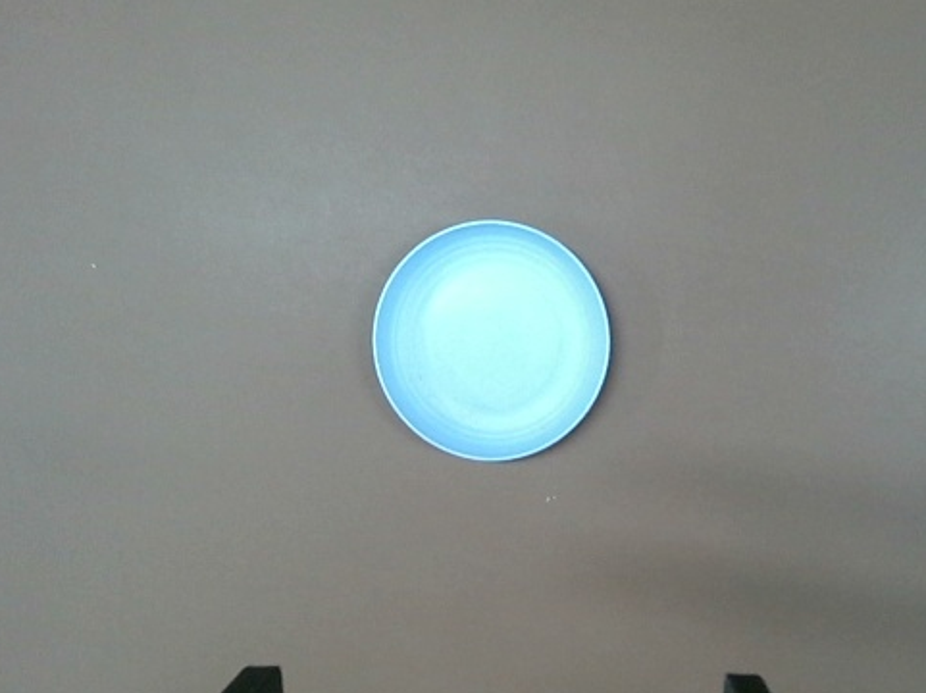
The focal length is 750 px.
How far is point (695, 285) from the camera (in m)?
0.628
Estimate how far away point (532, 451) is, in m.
0.629
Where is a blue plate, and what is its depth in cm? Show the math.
Location: (491, 322)
Opposite edges: (491, 222), (491, 461)
Span in the image = 461 - 222 = 239 px
Real span ≈ 19.9 cm
Distance = focal length * real span / span in the image = 750 * 19.9 / 239 = 62.4 cm
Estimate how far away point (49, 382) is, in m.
0.673
